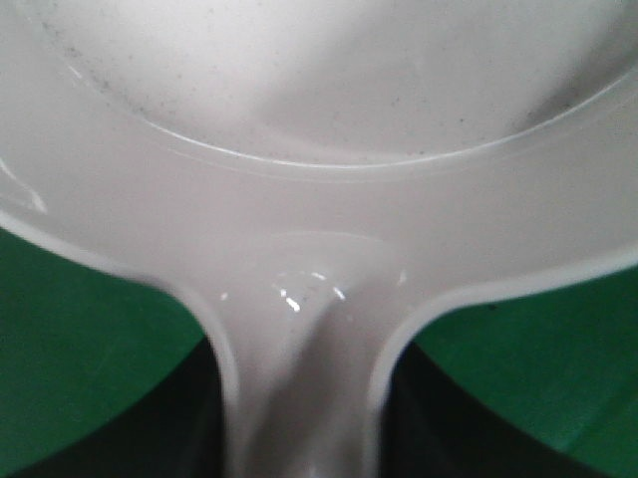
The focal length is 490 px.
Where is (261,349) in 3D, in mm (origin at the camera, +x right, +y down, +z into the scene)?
(-8, 25, 95)

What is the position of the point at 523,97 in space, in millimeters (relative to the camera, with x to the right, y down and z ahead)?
(53, -29, 120)

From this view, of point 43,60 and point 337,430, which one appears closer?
point 337,430

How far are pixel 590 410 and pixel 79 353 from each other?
216 millimetres

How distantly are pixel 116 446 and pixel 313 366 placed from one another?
0.124 feet

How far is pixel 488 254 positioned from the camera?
0.349 ft

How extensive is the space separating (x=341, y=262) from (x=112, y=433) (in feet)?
0.188

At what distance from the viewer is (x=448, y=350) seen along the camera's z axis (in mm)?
193

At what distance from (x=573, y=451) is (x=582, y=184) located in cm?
14.3

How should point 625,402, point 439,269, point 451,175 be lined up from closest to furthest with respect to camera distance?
point 439,269, point 451,175, point 625,402

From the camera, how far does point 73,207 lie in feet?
0.361

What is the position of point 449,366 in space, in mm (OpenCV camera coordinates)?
(56, 58, 191)

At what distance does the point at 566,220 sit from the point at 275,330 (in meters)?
0.065

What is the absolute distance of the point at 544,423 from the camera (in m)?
0.199

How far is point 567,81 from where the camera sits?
0.384 feet

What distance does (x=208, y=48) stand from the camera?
13.5 cm

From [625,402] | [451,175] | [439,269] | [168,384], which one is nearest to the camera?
[168,384]

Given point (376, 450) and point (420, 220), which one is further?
point (420, 220)

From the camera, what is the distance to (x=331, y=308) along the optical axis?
0.099 metres

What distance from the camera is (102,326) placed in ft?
0.710

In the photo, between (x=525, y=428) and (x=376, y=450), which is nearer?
(x=376, y=450)

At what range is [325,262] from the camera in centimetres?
11.2

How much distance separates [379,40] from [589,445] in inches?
7.24
